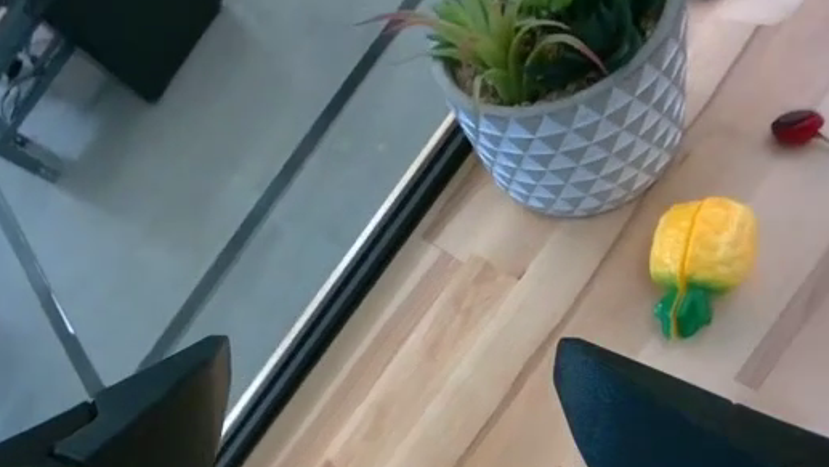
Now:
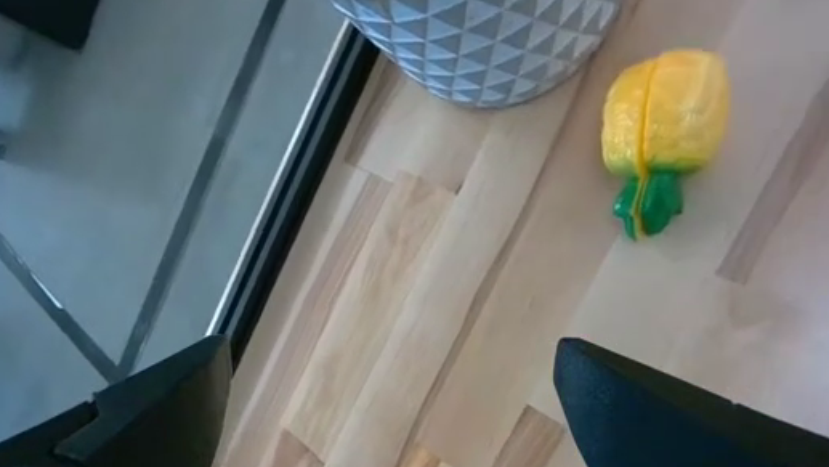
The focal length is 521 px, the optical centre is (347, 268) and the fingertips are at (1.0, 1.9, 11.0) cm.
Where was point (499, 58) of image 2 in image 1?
[577, 178]
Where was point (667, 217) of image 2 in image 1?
[697, 325]
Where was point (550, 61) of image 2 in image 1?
[614, 188]
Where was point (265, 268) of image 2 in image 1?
[339, 312]
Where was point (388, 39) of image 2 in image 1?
[496, 148]
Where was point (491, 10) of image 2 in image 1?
[582, 142]
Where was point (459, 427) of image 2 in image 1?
out of view
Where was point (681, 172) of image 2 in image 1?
[713, 290]
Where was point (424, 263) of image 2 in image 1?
[483, 331]
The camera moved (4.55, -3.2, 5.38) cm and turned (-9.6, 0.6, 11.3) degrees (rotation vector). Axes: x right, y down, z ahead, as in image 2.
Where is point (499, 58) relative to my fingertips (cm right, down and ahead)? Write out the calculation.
Same point in image 1: (577, 178)
Lens distortion: small
Corrected for the turn = (577, 178) rotated by (9.6, -0.6, -11.3) degrees = (550, 40)
Parallax in x = 550 - 499 = 51 px
Pixels from centre = 550 - 347 = 203 px
Depth = (focal length * move right - pixels from centre * move ahead) / parallax = (521 * 4.55 - 203 * 5.38) / 51 = (2370.55 - 1092.14) / 51 = 1278.41 / 51 = 25.1 cm
Right of the camera = (x - centre x) * depth / focal length = (499 - 347) * 25.1 / 521 = 7.3 cm
Down from the camera = (y - centre y) * depth / focal length = (58 - 268) * 25.1 / 521 = -10.1 cm
Offset = (right, down, depth) - fingertips = (7.3, -10.1, 25.1) - (1.0, 1.9, 11.0) = (6.3, -12.0, 14.1) cm
Between the fingers? no
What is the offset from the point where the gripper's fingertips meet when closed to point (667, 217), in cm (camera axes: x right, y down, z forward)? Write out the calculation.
Same point in image 1: (697, 325)
Lens distortion: small
Corrected for the turn = (697, 325) rotated by (9.6, -0.6, -11.3) degrees = (687, 169)
Parallax in y = 169 - 217 = -48 px
Pixels from centre = 169 - 268 = -99 px
Depth = (focal length * move down - pixels from centre * move ahead) / parallax = (521 * (-3.2) - (-99) * 5.38) / (-48) = (-1667.2 - (-532.62)) / (-48) = -1134.58 / (-48) = 23.6 cm
Right of the camera: about 14.7 cm
Down from the camera: about -2.3 cm
Offset = (right, down, depth) - fingertips = (14.7, -2.3, 23.6) - (1.0, 1.9, 11.0) = (13.7, -4.2, 12.6) cm
Between the fingers? no
